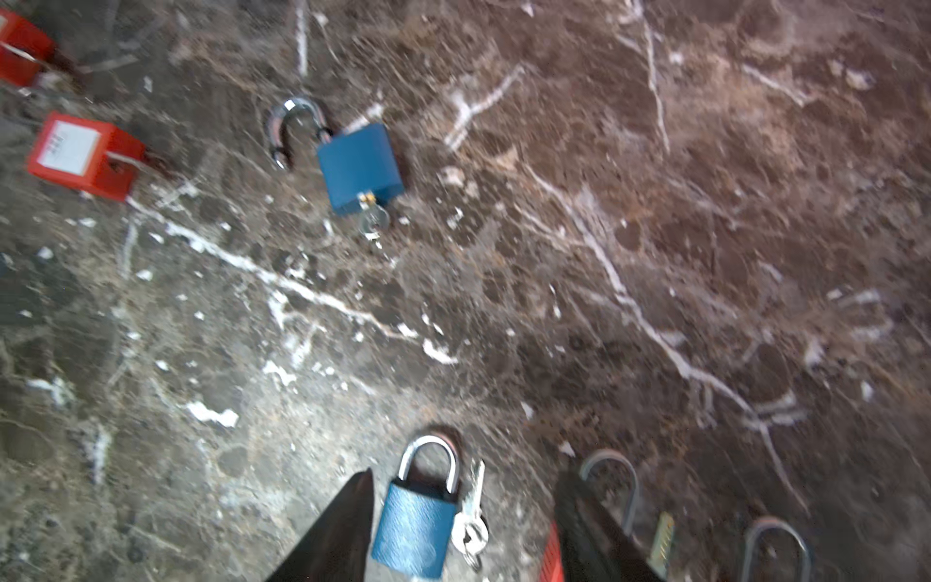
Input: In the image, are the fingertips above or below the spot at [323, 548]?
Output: above
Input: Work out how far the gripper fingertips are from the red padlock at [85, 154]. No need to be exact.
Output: 28 centimetres
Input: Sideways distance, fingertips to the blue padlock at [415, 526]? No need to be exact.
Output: 2 centimetres left
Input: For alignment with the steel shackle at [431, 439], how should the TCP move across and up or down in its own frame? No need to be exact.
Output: 1 centimetre left, 5 centimetres down
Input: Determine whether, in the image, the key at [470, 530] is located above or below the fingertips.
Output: below
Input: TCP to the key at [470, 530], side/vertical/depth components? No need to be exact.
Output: 1 centimetre right, 9 centimetres down, 4 centimetres forward
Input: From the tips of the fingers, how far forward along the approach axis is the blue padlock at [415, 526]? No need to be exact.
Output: 4 centimetres
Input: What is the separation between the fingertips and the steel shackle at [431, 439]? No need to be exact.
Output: 8 centimetres
